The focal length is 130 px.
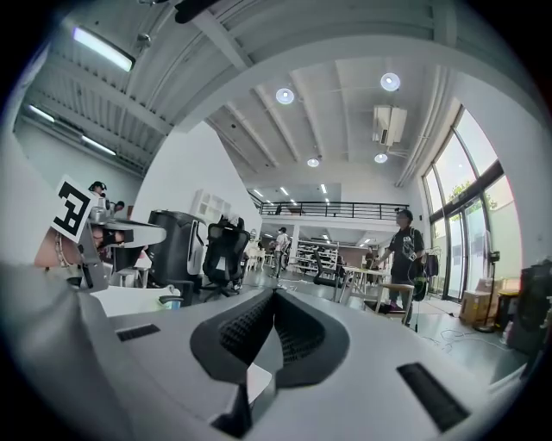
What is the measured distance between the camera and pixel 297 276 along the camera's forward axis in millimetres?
5177

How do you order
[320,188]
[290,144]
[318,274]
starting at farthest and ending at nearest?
[320,188], [290,144], [318,274]

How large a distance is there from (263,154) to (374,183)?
19.694 ft

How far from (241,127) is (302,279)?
6932 mm

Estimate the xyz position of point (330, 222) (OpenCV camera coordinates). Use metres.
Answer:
(2.502, -0.029, 5.769)

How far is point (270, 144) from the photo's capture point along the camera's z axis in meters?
6.119

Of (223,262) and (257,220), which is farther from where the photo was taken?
(257,220)

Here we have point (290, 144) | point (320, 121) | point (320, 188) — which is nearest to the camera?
point (320, 121)

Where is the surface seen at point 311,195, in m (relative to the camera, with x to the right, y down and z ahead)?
(2.322, -1.873, 8.349)

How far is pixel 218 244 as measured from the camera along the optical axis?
1518 mm

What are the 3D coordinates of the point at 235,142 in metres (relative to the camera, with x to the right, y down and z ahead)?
(-2.095, -4.155, 5.891)

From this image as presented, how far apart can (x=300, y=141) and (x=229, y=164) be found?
417.2 cm

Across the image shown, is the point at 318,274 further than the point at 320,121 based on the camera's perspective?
No

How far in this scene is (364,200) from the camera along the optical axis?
18.284ft

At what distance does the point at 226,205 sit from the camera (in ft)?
11.269

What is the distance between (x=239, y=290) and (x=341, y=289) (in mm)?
1980

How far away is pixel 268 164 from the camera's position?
7.526m

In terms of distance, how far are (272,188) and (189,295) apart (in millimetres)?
8465

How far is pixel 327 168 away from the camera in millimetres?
6456

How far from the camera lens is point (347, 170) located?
601.9 cm

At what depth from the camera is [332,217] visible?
18.822 ft

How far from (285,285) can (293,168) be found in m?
6.319

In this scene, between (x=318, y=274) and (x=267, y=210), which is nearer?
(x=318, y=274)
